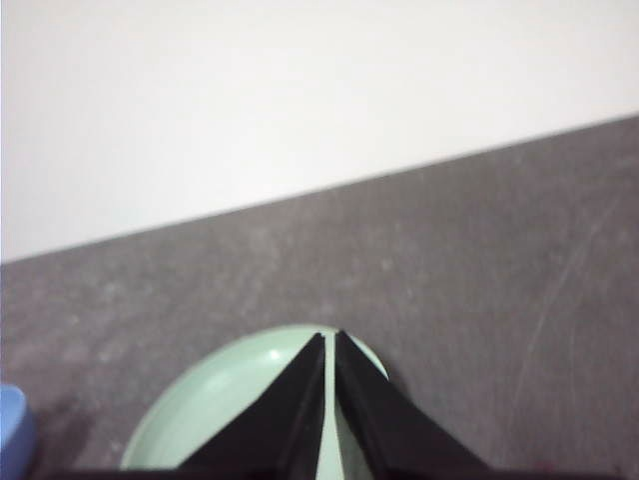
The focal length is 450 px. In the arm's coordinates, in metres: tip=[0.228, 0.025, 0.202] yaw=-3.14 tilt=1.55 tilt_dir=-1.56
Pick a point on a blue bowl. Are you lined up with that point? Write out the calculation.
Blue bowl: at (13, 430)
Going straight down, the gripper lands: below the image
Offset right in the image ≈ -0.286 m
Offset up in the image ≈ 0.156 m
Image right, in the arm's axes = (cos(yaw), sin(yaw)) = (cos(-3.14), sin(-3.14)) = (-1.000, -0.002)
Image up, in the arm's axes = (-sin(yaw), cos(yaw)) = (0.002, -1.000)
Move = offset right × image right + offset up × image up = -0.286 × (-1.000, -0.002) + 0.156 × (0.002, -1.000) = (0.286, -0.155) m
Goal = tip + move = (0.228, 0.025) + (0.286, -0.155) = (0.514, -0.130) m
Length of the move = √(0.286² + (-0.155)²) = 0.325 m
Lined up (within 0.02 m)? 0.325 ≥ 0.02, so no
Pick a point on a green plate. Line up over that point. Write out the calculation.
Green plate: at (216, 404)
Going straight down, the gripper lands: below the image
Offset right in the image ≈ -0.153 m
Offset up in the image ≈ 0.195 m
Image right, in the arm's axes = (cos(yaw), sin(yaw)) = (cos(-3.14), sin(-3.14)) = (-1.000, -0.002)
Image up, in the arm's axes = (-sin(yaw), cos(yaw)) = (0.002, -1.000)
Move = offset right × image right + offset up × image up = -0.153 × (-1.000, -0.002) + 0.195 × (0.002, -1.000) = (0.153, -0.195) m
Goal = tip + move = (0.228, 0.025) + (0.153, -0.195) = (0.381, -0.170) m
Length of the move = √(0.153² + (-0.195)²) = 0.248 m
Lined up to begin with (within 0.02 m)? 0.248 ≥ 0.02, so no
